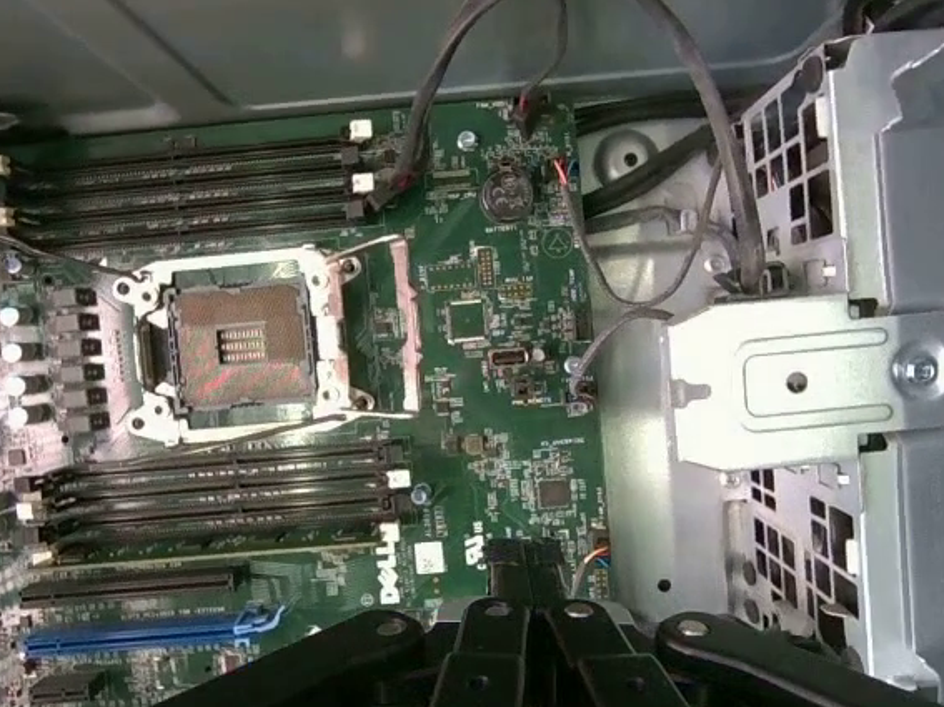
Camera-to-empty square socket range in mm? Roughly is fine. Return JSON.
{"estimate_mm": 269}
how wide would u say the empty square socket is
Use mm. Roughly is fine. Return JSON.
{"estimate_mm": 59}
